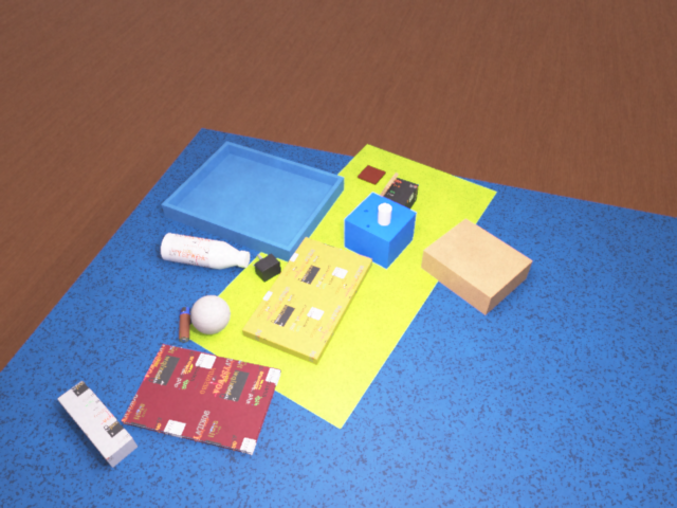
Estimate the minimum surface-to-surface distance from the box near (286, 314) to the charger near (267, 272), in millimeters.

8

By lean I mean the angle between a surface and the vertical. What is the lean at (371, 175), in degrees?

89

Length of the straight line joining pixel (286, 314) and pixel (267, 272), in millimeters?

103

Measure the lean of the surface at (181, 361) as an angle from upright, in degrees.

90

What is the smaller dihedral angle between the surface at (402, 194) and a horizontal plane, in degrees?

1

